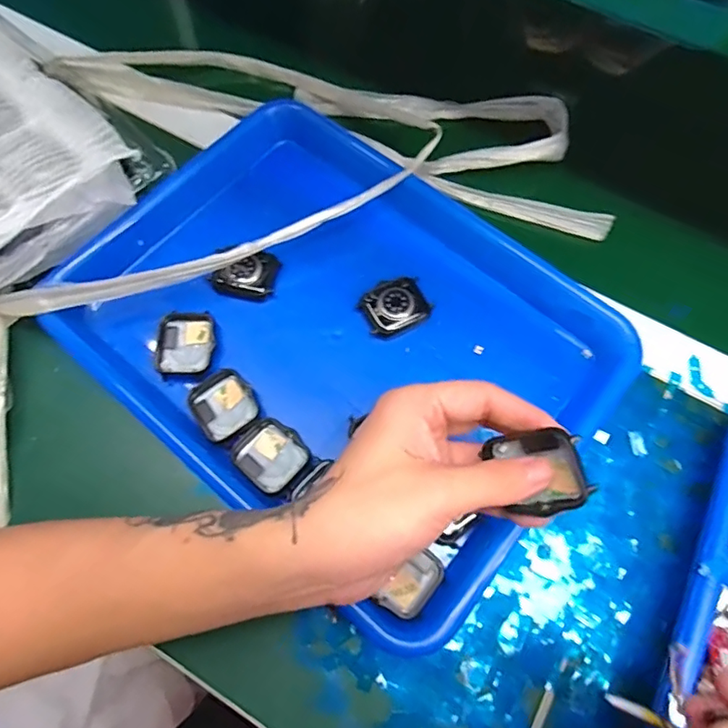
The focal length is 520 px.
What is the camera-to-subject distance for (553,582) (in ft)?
1.000

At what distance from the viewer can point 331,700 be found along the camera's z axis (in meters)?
0.282

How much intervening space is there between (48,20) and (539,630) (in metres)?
1.024

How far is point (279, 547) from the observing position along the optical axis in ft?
0.716

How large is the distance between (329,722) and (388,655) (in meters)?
0.045

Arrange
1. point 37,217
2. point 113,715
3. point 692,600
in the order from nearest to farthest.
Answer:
point 692,600, point 37,217, point 113,715

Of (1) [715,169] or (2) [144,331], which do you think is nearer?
(2) [144,331]

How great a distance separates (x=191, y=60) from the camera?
0.442m

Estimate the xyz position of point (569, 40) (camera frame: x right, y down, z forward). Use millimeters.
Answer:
(305, -481, 771)

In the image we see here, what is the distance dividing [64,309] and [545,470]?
307 millimetres

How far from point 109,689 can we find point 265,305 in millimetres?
722

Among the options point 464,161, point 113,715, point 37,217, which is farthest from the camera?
point 113,715

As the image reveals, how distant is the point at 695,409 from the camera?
0.345m

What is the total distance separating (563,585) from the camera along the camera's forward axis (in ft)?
0.999

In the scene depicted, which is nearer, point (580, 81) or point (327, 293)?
point (327, 293)

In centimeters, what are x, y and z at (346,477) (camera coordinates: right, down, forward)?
(-0.8, 5.0, 22.6)

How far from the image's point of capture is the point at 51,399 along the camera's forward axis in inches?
13.30

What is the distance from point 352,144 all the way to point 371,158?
0.72 inches

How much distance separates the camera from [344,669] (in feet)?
0.947

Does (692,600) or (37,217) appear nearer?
(692,600)

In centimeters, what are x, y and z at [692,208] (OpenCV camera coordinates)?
(59.7, -28.4, 94.4)

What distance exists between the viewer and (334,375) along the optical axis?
346 mm

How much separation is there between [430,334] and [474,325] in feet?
0.103
